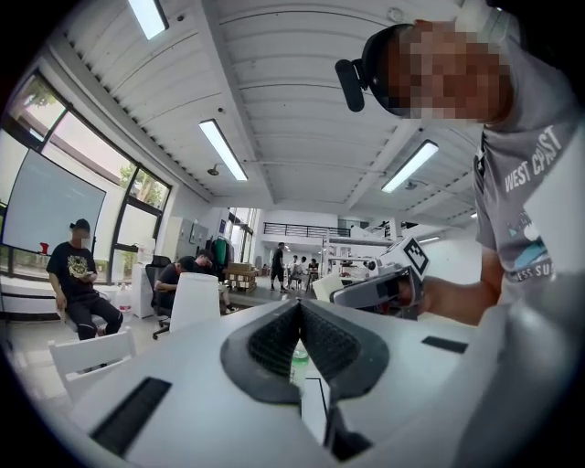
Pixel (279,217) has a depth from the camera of 4.8m.
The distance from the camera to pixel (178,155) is 2.0m.
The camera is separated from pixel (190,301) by 0.3m.
